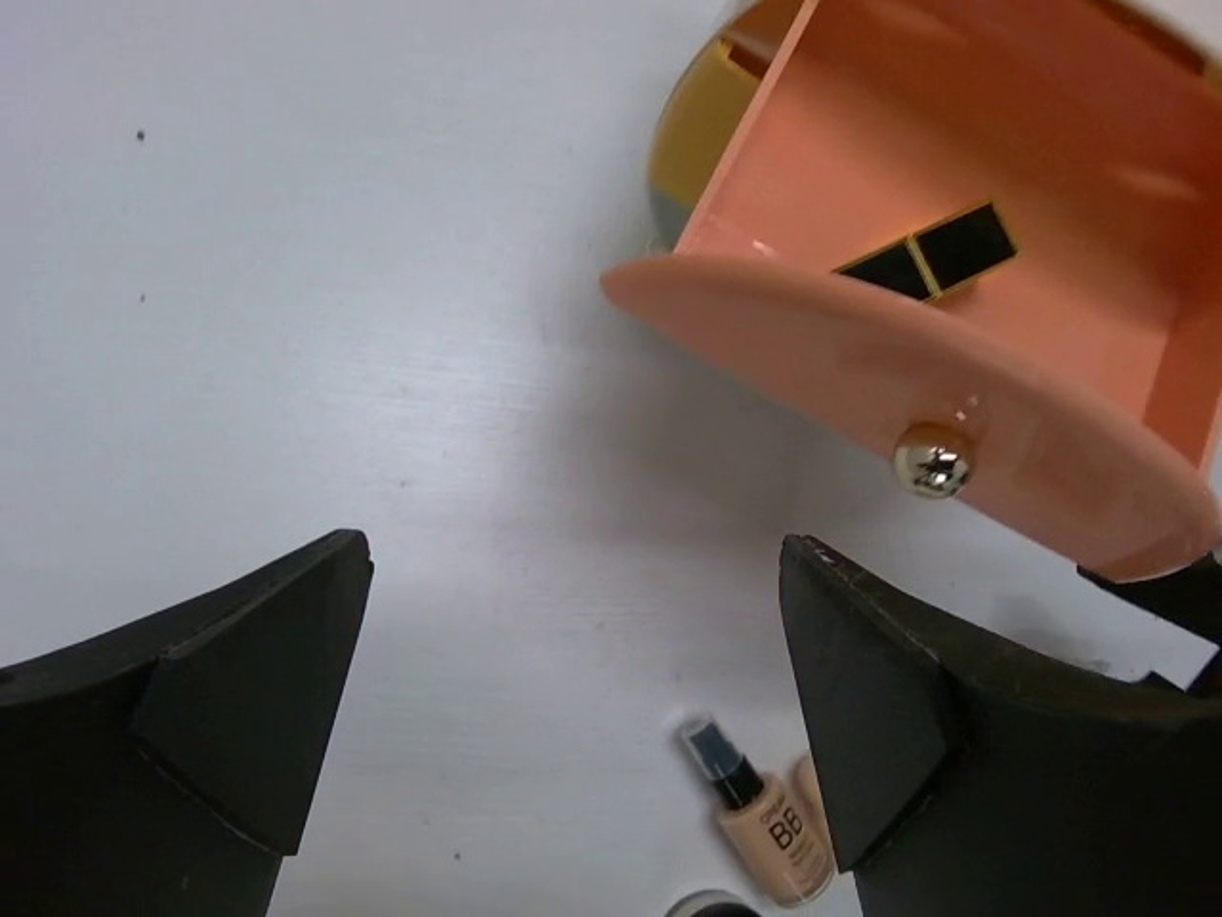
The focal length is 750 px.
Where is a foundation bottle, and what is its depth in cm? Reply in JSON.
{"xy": [760, 816], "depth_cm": 35.4}
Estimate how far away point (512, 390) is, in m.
0.400
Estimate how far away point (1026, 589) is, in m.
0.453
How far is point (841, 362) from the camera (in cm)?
21.0
